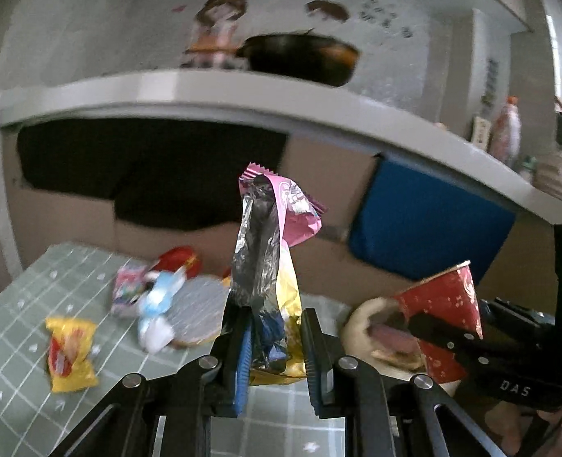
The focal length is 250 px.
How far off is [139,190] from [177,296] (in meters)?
0.198

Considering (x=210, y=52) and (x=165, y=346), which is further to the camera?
(x=210, y=52)

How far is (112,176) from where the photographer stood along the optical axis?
1.211ft

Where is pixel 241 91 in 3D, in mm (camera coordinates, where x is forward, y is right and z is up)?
(309, -54, 190)

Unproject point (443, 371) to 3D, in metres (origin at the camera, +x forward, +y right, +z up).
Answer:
(0.131, 0.117, -0.099)

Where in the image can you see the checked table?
(10, 364)

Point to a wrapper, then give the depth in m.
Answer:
[268,266], 0.103 m

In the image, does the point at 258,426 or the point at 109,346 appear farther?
the point at 109,346

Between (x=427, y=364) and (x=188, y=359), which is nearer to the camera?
(x=427, y=364)

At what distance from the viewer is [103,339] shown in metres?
0.246

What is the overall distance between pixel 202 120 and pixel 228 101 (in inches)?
2.22

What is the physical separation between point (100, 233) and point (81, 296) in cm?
16.8

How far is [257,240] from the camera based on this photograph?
109mm

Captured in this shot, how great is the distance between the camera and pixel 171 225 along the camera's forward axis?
402mm

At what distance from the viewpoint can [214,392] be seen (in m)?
0.064

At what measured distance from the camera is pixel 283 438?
0.195 m

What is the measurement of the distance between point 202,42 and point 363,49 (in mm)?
597

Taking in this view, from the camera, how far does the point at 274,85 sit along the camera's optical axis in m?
0.305

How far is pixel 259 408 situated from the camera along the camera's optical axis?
226 millimetres
